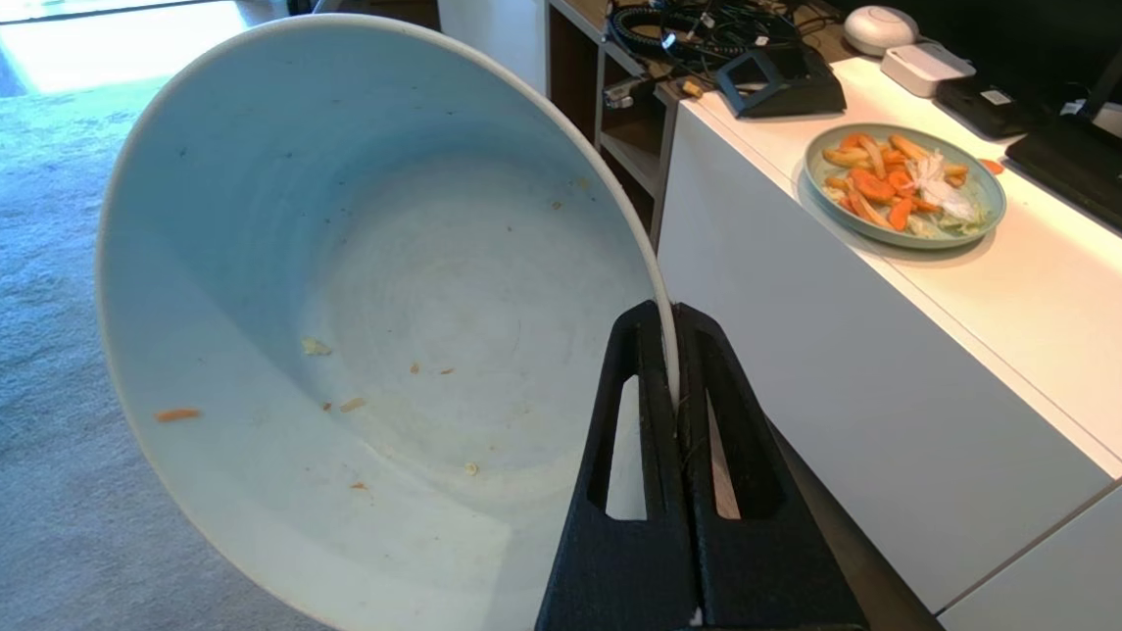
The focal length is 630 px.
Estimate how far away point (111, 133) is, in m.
1.345
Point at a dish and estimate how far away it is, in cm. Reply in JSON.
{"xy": [907, 189], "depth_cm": 63.2}
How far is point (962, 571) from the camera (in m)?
0.616
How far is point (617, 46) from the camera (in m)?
0.824
